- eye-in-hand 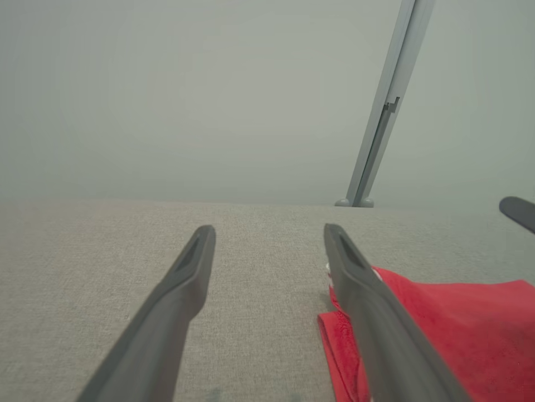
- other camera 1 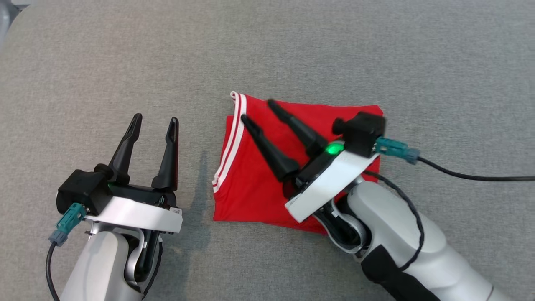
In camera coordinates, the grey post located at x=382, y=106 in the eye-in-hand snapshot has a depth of 25.0 in.
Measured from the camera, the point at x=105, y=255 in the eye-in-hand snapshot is 10.2 in away.
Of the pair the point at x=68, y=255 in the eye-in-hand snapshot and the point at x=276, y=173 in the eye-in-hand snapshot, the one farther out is the point at x=276, y=173 in the eye-in-hand snapshot.
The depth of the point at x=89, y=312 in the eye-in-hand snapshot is 7.9 in.
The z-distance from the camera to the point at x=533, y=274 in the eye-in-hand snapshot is 11.9 in.
